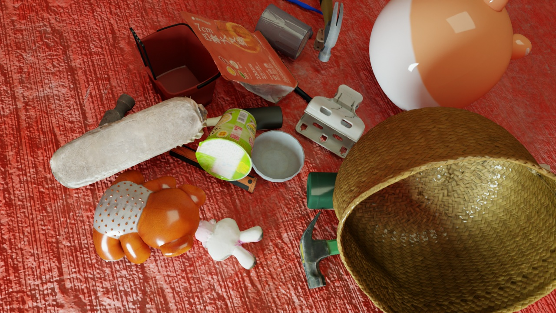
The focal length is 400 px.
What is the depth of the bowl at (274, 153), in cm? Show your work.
Endpoints: (251, 157), (304, 156)
Physical size ≈ 10.4 cm
Size in pixels = √((304 − 251)² + (157 − 156)²) = 53 px
Distance = focal length × physical size ÷ size in pixels = 400 × 10.4 ÷ 53 = 78.5 cm
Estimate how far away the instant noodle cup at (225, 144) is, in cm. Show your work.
Endpoints: (230, 109), (230, 180)
Physical size ≈ 12.9 cm
Size in pixels = 180 − 109 = 71 px
Distance = focal length × physical size ÷ size in pixels = 400 × 12.9 ÷ 71 = 72.7 cm
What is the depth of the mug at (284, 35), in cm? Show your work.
Endpoints: (259, 17), (305, 45)
Physical size ≈ 12.0 cm
Size in pixels = √((305 − 259)² + (45 − 17)²) = 54 px
Distance = focal length × physical size ÷ size in pixels = 400 × 12.0 ÷ 54 = 88.9 cm
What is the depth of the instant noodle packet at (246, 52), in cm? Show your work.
Endpoints: (181, 12), (297, 84)
Physical size ≈ 25.7 cm
Size in pixels = √((297 − 181)² + (84 − 12)²) = 137 px
Distance = focal length × physical size ÷ size in pixels = 400 × 25.7 ÷ 137 = 75.0 cm
